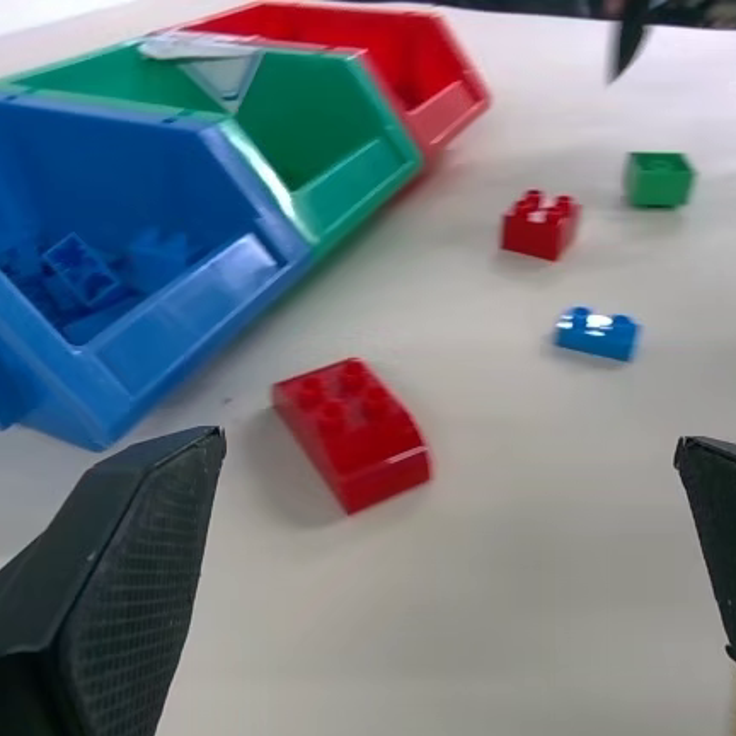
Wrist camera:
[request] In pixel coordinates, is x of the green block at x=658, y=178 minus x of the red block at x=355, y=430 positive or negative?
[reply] Positive.
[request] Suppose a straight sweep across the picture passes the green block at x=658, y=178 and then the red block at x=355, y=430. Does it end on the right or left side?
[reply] Left.
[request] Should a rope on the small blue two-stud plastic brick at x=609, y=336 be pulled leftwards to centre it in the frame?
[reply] Yes.
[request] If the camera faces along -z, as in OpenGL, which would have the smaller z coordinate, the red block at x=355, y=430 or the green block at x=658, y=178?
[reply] The green block.
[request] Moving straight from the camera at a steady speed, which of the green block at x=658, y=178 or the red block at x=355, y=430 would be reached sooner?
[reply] The red block.
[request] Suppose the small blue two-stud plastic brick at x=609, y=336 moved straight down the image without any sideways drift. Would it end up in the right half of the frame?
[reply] Yes.
